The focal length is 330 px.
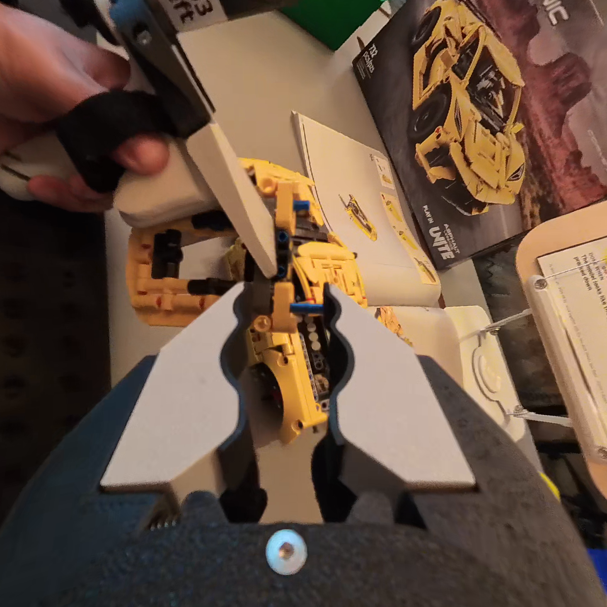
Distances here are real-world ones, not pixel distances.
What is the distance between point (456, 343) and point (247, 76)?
16.79 inches

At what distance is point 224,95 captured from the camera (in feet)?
1.219

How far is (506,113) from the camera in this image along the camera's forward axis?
0.460 meters

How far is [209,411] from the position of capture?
2.96 inches

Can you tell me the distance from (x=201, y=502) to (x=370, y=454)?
3.3cm

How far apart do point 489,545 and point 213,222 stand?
0.153 metres

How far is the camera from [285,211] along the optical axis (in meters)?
0.154

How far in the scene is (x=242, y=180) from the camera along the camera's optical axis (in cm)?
14.2

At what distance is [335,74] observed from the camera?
1.807 feet

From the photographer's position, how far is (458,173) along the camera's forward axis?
50.7 cm

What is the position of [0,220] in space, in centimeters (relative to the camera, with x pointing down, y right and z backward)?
(-4.5, -16.8, -18.2)

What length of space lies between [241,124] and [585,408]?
481 millimetres

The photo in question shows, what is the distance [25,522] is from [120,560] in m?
0.022

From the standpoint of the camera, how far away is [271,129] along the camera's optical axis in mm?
403

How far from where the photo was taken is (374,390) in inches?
3.23

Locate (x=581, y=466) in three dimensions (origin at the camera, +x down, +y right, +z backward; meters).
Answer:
(1.056, 1.784, -2.153)

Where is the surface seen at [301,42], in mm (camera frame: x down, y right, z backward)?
(-382, -4, -515)

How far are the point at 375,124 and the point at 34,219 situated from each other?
53.8cm
